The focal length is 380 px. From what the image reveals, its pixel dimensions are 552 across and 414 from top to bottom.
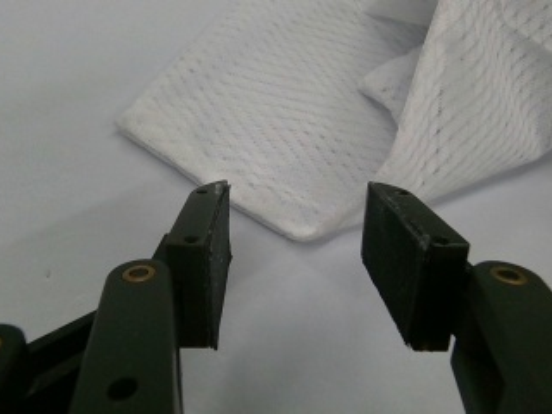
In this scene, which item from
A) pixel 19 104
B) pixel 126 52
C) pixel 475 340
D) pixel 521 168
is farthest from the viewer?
pixel 521 168

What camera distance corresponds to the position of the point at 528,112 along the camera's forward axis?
7.07 inches

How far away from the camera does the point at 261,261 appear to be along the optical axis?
0.440 feet

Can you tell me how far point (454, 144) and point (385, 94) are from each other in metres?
0.040

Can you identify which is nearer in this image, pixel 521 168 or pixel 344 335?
pixel 344 335

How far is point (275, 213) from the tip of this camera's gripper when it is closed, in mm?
31

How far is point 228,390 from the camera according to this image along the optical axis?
11.4 centimetres

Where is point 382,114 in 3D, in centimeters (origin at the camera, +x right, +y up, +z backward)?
(5.0, 4.4, -18.0)

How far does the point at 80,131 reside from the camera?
134mm

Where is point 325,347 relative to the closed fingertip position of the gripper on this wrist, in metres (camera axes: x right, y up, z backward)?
(0.011, -0.046, -0.016)

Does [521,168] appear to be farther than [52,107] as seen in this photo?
Yes

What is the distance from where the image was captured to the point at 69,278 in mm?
114

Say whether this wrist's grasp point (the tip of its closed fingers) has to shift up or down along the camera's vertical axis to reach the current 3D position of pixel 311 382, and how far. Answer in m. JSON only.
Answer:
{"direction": "down", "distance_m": 0.055}

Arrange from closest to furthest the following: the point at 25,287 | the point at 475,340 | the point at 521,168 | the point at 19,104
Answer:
the point at 475,340 < the point at 25,287 < the point at 19,104 < the point at 521,168

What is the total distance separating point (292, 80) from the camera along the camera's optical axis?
0.565ft

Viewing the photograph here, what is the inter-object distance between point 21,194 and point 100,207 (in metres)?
0.025

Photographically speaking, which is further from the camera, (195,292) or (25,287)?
(25,287)

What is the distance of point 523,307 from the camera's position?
6.2 cm

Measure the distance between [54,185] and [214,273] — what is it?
77 mm

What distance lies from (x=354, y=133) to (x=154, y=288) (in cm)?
12.8

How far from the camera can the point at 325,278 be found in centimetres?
13.8

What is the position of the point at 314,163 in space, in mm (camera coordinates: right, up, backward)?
(16, 18, -157)

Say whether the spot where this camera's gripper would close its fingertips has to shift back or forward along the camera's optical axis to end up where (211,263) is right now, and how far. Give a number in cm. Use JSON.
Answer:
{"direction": "back", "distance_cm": 3.5}

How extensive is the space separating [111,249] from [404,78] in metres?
0.154

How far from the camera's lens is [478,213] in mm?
175

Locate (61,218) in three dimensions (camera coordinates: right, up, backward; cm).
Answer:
(-7.1, -0.4, -12.0)
